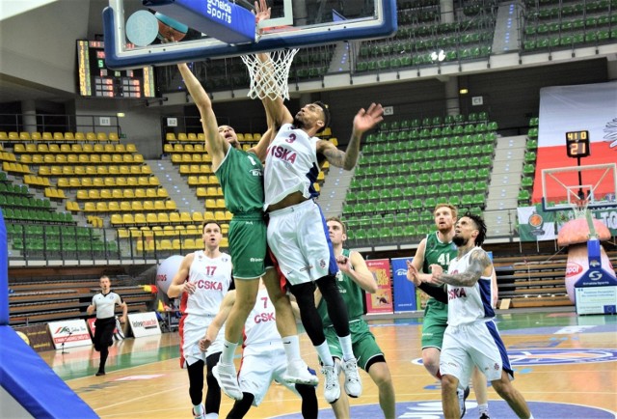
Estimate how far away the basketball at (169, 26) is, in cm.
683.2
